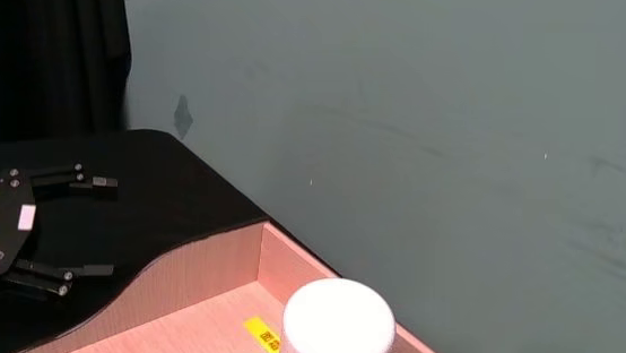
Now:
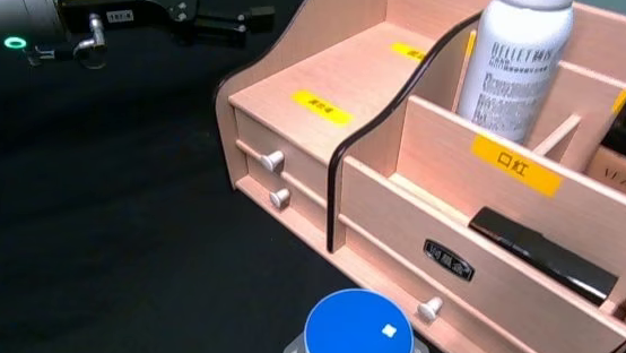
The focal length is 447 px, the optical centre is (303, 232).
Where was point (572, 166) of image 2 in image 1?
out of view
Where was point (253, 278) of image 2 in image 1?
out of view
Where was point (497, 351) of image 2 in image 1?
out of view
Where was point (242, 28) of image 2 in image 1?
[63, 291]
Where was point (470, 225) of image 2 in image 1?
out of view
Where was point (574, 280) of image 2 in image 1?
out of view
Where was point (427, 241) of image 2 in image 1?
out of view
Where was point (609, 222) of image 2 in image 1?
out of view
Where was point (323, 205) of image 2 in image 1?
out of view
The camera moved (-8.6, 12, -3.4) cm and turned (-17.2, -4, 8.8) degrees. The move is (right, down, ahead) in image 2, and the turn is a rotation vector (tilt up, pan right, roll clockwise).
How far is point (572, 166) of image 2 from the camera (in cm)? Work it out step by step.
In image 1: out of view, so can't triangulate
Depth by eye ~ 27.8 cm
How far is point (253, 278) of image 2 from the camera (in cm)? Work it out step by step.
In image 1: out of view, so can't triangulate
Depth by eye ~ 31.2 cm
